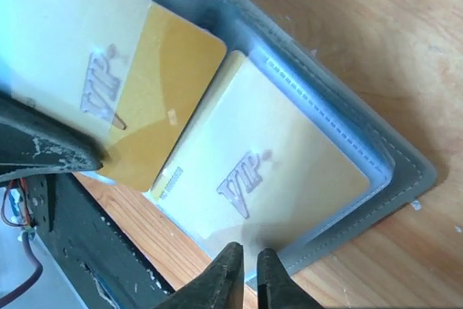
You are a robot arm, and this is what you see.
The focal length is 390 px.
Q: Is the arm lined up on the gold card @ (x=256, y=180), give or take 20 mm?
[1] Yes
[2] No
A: 2
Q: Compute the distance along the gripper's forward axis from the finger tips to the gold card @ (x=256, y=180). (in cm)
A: 0.9 cm
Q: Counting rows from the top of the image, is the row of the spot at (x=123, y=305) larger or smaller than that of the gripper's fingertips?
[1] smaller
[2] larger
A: 2
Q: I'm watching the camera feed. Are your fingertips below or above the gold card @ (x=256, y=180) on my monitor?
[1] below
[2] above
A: 1
